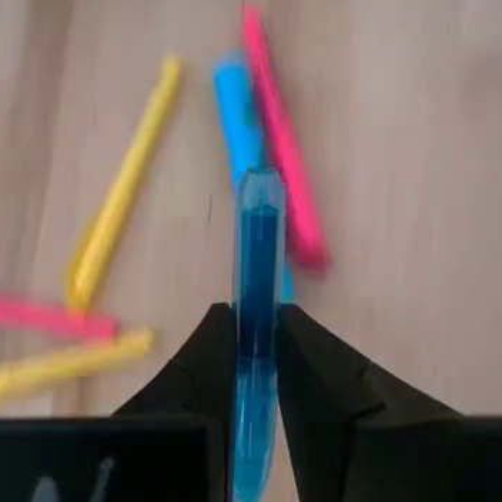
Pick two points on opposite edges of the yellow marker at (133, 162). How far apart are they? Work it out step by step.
Actual size ≈ 13.5 cm
Opposite edges: (71, 307), (178, 62)
Size in the image = √((178 − 71)² + (307 − 62)²) = 267 px
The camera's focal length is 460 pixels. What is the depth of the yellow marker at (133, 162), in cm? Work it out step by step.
Distance = focal length × actual size ÷ size in the image = 460 × 13.5 ÷ 267 = 23.3 cm
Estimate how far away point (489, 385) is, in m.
0.19
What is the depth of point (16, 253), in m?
0.25
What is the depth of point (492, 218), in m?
0.20
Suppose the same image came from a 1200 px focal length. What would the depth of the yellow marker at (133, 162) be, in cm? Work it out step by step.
Distance = focal length × actual size ÷ size in the image = 1200 × 13.5 ÷ 267 = 60.7 cm
